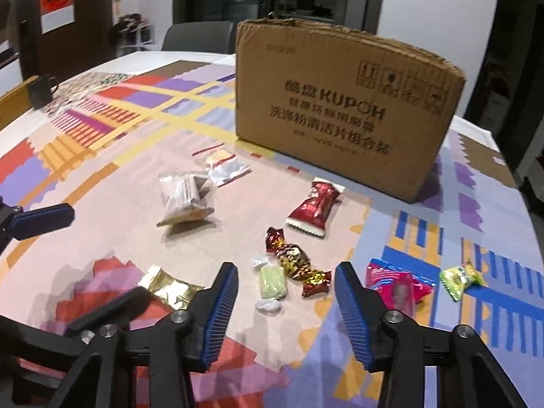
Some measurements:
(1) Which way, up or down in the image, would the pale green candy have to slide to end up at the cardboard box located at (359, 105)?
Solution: Up
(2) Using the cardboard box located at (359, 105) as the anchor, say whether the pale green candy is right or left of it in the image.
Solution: Left
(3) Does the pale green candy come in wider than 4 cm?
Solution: No
